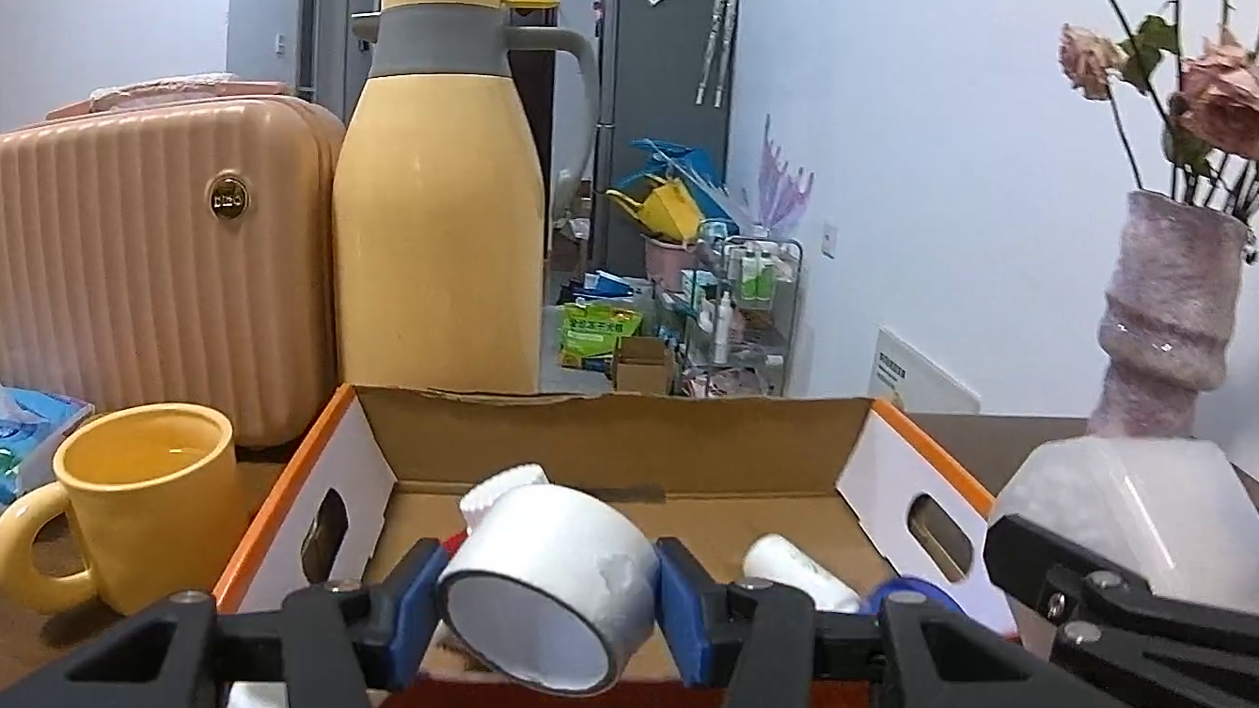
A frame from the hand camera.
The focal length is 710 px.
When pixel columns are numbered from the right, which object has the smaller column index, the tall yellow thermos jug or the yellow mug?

the tall yellow thermos jug

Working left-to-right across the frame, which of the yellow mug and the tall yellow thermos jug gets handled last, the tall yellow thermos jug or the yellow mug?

the tall yellow thermos jug

